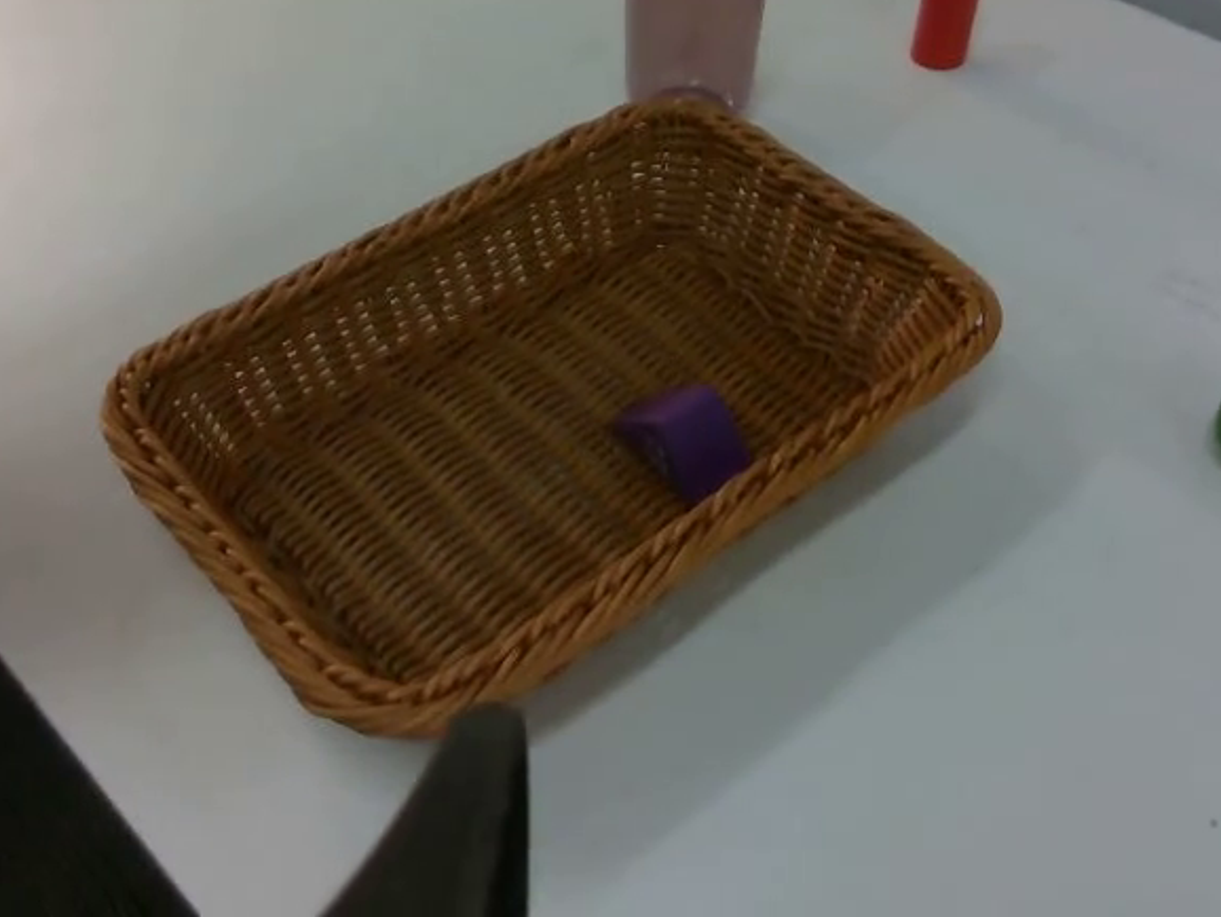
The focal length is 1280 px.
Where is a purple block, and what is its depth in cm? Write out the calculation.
Location: (685, 432)
Endpoints: (652, 463), (727, 408)
Apparent size = √((727 - 652)² + (463 - 408)²) = 93 px
Physical size ≈ 3.5 cm
Depth = focal length × physical size / apparent size = 1280 × 3.5 / 93 = 48.2 cm
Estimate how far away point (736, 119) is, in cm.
55.7
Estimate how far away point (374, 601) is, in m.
0.464
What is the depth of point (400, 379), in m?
0.533
